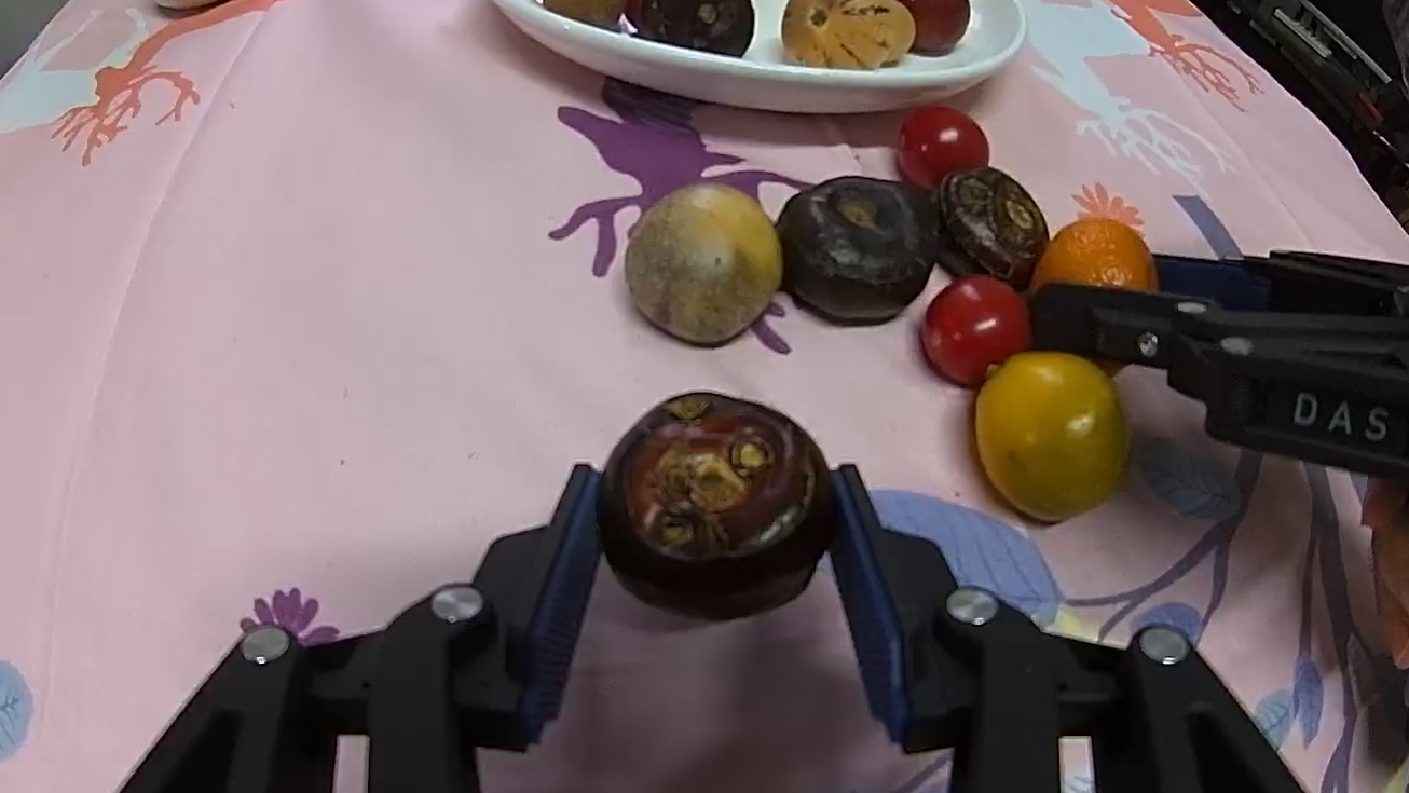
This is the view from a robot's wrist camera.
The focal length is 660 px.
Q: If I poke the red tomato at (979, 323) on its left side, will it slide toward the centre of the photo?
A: no
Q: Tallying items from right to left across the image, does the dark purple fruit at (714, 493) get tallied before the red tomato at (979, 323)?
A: no
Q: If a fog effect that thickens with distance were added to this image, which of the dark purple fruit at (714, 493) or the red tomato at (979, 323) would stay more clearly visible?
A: the dark purple fruit
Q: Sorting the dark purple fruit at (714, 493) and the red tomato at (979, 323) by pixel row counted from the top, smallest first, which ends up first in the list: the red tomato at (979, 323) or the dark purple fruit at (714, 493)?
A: the red tomato
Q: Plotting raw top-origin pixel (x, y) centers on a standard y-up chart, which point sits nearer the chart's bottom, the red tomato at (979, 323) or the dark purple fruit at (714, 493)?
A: the red tomato
